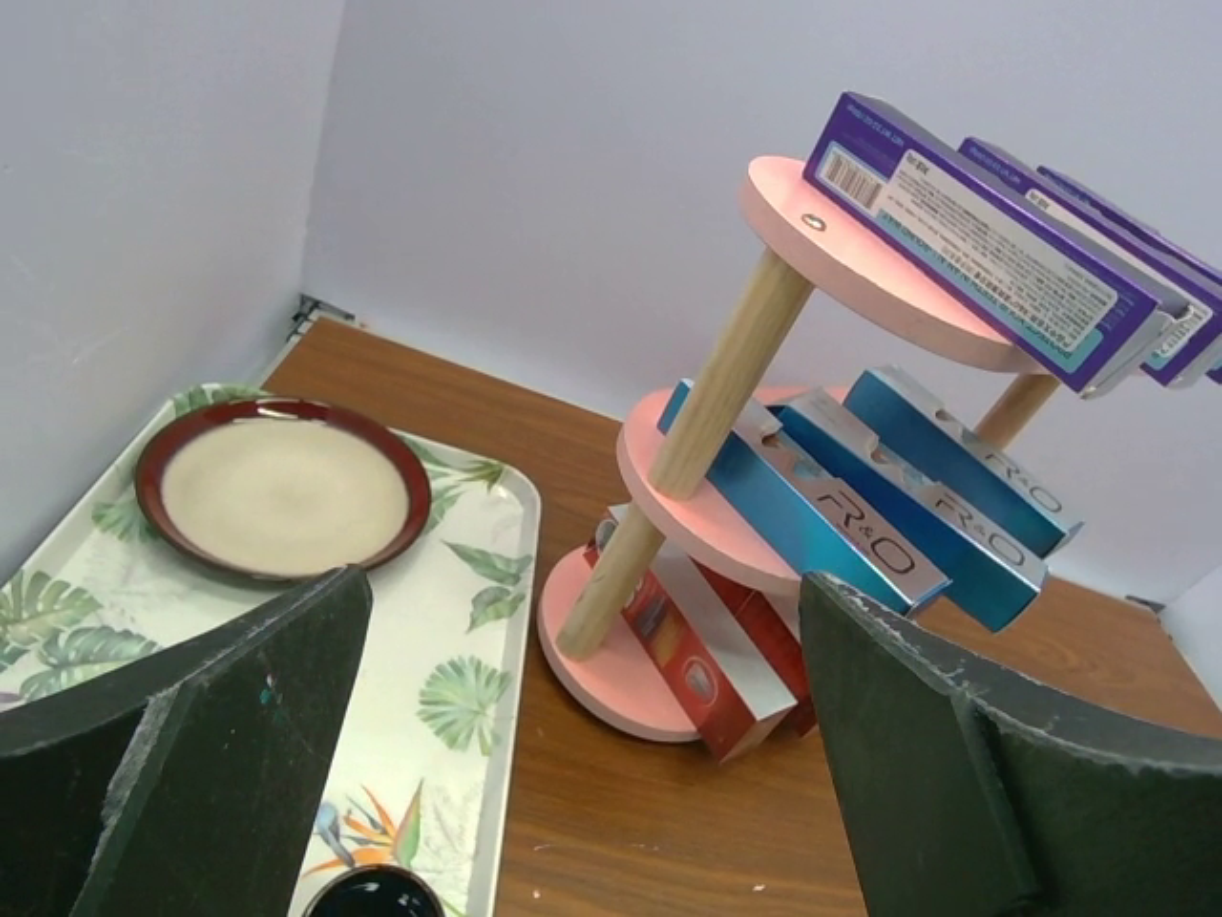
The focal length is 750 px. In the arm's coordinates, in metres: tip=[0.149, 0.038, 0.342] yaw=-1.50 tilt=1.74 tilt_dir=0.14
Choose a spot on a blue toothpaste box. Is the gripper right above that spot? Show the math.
Blue toothpaste box: pixel (1180, 358)
Going straight down, the gripper lands: below the image
Gap right in the image ≈ 0.303 m
Gap up in the image ≈ 0.227 m
Image right, in the arm's axes = (cos(yaw), sin(yaw)) = (cos(-1.50), sin(-1.50)) = (0.071, -0.997)
Image up, in the arm's axes = (-sin(yaw), cos(yaw)) = (0.997, 0.071)
Move = gap right * image right + gap up * image up = 0.303 * (0.071, -0.997) + 0.227 * (0.997, 0.071) = (0.248, -0.286) m
New position = tip + move = (0.149, 0.038) + (0.248, -0.286) = (0.397, -0.248) m
Distance to move = sqrt(0.248^2 + (-0.286)^2) = 0.379 m
Lined up (within 0.02 m)? 0.379 >= 0.02, so no
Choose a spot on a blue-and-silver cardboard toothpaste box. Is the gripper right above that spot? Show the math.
Blue-and-silver cardboard toothpaste box: pixel (1058, 295)
Going straight down, the gripper lands: below the image
Gap right in the image ≈ 0.189 m
Gap up in the image ≈ 0.187 m
Image right, in the arm's axes = (cos(yaw), sin(yaw)) = (cos(-1.50), sin(-1.50)) = (0.071, -0.997)
Image up, in the arm's axes = (-sin(yaw), cos(yaw)) = (0.997, 0.071)
Move = gap right * image right + gap up * image up = 0.189 * (0.071, -0.997) + 0.187 * (0.997, 0.071) = (0.200, -0.175) m
New position = tip + move = (0.149, 0.038) + (0.200, -0.175) = (0.349, -0.137) m
Distance to move = sqrt(0.200^2 + (-0.175)^2) = 0.266 m
Lined up (within 0.02 m)? 0.266 >= 0.02, so no
